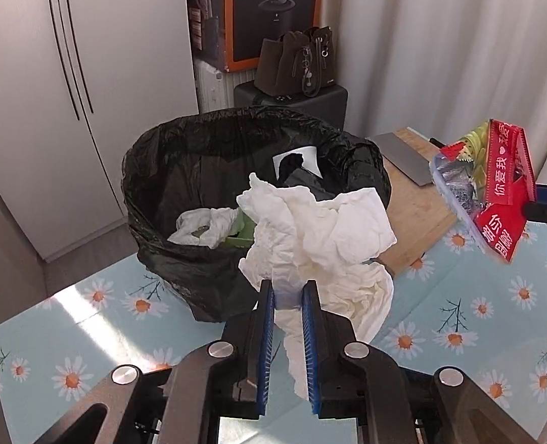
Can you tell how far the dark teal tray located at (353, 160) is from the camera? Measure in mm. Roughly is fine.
no dark teal tray in this image

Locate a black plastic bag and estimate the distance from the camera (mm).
(185, 187), 409 mm

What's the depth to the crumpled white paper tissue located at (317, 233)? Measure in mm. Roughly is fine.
126

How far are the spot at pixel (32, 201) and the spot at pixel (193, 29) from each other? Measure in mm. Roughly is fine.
1016

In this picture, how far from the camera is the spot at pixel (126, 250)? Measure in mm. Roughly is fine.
1359

